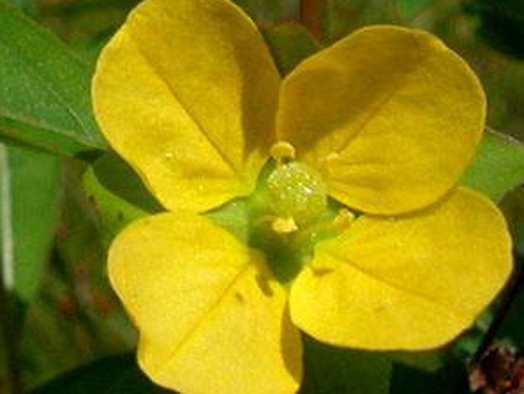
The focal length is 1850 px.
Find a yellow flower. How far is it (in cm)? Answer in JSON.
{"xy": [291, 197], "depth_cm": 8.8}
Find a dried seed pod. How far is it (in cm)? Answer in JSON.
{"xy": [521, 378], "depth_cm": 9.7}
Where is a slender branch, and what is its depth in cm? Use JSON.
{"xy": [512, 283], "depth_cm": 9.7}
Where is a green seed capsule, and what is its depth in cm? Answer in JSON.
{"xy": [297, 193], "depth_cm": 8.8}
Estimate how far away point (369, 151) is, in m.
0.088
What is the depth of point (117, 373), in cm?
10.8
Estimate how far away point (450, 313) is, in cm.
8.2
